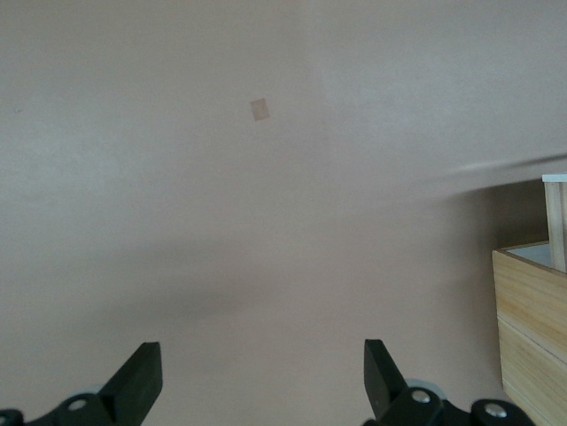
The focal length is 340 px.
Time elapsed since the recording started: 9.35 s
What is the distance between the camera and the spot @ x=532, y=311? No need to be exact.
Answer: 48 cm
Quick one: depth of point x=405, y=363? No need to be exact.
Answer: 59 cm
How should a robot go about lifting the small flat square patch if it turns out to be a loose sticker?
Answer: It should gently work up one edge first and then peel it away slowly so it doesn't tear.
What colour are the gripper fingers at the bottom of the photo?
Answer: The gripper fingers are black.
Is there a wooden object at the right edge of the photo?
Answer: Yes, a wooden object is partly visible at the right edge.
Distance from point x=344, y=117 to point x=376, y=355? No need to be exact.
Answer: 45 cm
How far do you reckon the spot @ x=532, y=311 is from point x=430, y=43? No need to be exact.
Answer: 42 cm
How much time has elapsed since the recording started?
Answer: 9.35 seconds have elapsed since the recording started.
